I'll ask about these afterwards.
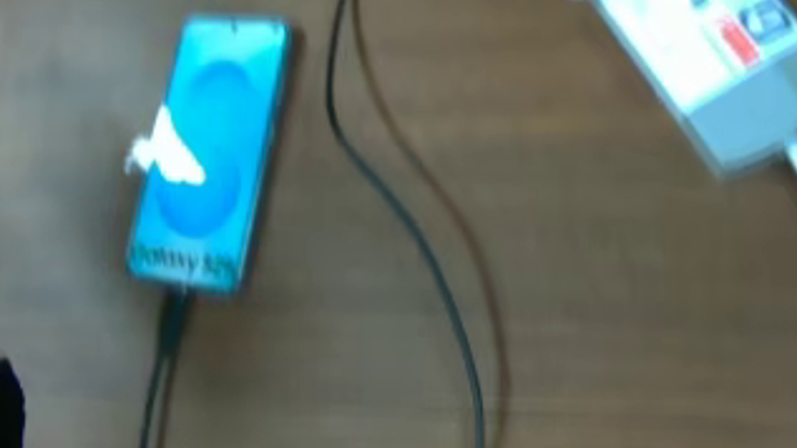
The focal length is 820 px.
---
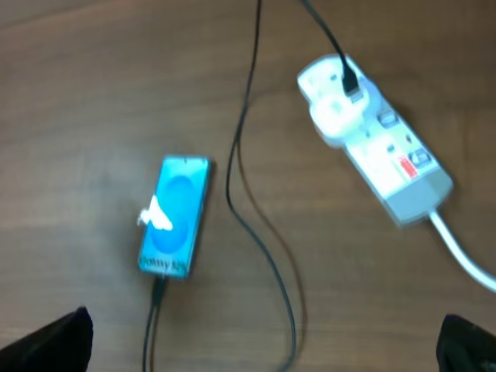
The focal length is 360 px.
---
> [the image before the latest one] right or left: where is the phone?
Left
